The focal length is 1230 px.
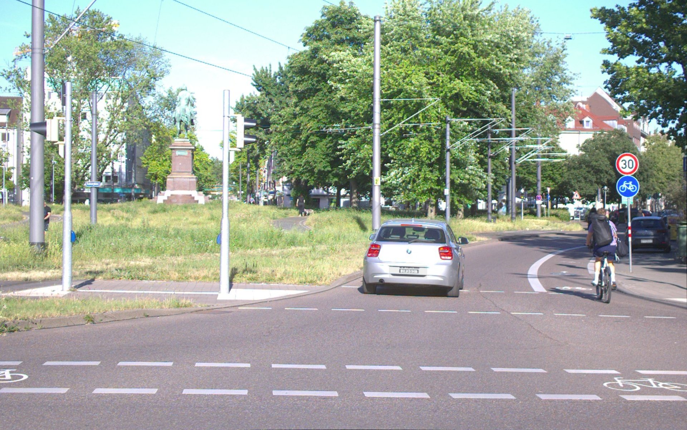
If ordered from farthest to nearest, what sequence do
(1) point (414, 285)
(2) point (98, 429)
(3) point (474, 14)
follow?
(3) point (474, 14), (1) point (414, 285), (2) point (98, 429)

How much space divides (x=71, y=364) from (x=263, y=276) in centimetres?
1342

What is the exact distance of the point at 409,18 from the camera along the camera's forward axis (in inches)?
3110

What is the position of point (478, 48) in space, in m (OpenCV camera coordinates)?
(8.62, -10.05, 76.84)

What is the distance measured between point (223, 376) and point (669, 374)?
4.29m

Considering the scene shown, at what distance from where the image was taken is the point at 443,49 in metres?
77.6

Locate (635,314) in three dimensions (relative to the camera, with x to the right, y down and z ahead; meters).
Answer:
(4.80, 1.68, 20.04)

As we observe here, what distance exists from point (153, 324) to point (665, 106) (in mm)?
30933

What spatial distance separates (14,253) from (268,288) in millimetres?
9714

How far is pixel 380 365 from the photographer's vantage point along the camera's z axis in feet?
38.9

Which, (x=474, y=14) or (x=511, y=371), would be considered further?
(x=474, y=14)

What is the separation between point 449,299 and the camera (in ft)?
72.0

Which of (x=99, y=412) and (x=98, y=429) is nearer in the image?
(x=98, y=429)

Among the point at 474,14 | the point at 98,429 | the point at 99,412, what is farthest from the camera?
the point at 474,14

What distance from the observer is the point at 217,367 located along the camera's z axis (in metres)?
11.4

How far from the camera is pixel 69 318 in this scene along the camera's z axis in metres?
15.5

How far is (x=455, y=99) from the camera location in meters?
79.3

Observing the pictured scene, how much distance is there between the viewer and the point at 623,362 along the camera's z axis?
1278cm

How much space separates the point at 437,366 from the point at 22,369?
12.9 ft

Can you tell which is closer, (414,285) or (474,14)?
(414,285)

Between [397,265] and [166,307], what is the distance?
5345mm

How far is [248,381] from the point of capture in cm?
1058

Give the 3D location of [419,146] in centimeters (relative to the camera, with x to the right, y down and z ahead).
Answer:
(504, -412, 7913)
